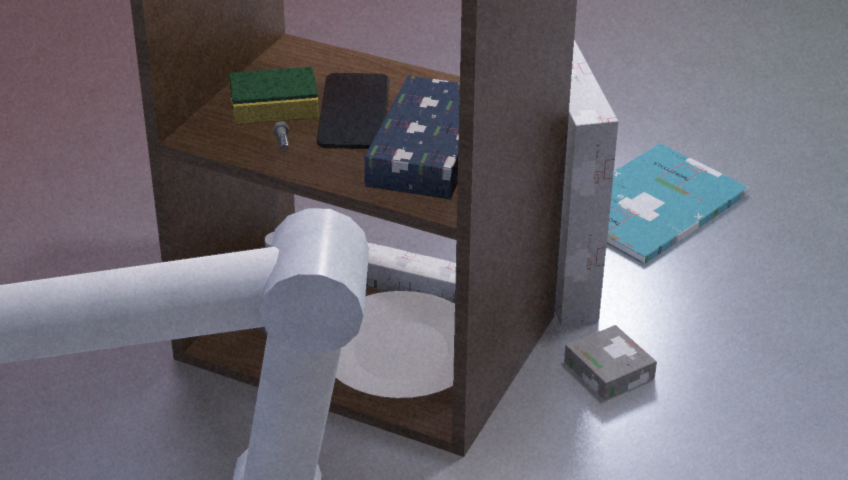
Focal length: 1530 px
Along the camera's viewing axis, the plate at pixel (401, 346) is 6.1 feet out.
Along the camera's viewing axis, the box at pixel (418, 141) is 5.3 feet out.
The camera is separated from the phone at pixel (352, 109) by 5.7 feet.
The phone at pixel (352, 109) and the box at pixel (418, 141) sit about 0.5 feet from each other.
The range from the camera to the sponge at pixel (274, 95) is 5.6 feet.
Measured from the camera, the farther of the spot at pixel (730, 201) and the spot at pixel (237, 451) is the spot at pixel (730, 201).
